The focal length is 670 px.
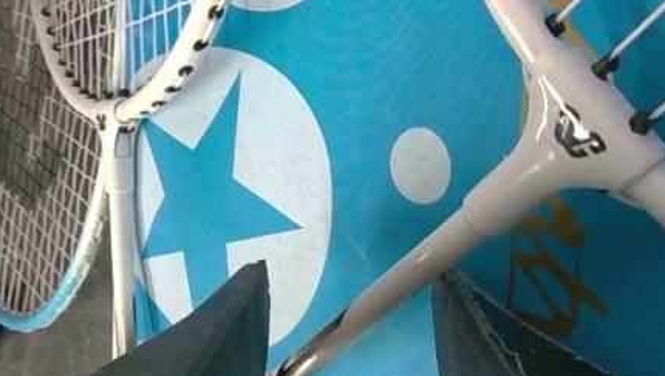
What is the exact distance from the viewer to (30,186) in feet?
1.007

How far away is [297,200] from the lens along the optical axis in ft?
0.569

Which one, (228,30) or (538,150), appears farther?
(228,30)

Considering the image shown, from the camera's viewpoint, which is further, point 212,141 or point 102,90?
point 102,90

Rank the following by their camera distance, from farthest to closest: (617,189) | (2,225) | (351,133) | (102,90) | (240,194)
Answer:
(2,225) > (102,90) > (240,194) > (351,133) > (617,189)

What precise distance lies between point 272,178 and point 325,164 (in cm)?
2.0

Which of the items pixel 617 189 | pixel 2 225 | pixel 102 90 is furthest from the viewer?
pixel 2 225

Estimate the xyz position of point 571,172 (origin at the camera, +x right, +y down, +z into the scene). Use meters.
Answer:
(0.035, -0.002, 0.097)

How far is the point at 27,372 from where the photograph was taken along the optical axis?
368 mm

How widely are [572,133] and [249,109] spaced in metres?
0.108

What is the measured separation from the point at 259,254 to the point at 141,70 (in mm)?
80

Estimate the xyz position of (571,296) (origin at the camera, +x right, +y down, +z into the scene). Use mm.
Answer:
(45, 20, 123)

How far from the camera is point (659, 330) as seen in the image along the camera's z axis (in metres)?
0.112

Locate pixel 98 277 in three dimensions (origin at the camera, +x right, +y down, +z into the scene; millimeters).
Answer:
(-100, 38, 288)

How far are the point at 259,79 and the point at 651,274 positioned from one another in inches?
4.39

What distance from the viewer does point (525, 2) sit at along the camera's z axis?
0.318 ft

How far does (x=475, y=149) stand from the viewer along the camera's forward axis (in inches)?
5.37

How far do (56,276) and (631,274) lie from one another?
243mm

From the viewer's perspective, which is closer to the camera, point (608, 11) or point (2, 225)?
point (608, 11)

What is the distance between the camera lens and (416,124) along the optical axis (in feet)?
0.479

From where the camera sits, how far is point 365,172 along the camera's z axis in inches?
6.19

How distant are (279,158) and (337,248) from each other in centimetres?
3.0

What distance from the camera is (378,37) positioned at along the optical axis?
0.151 metres
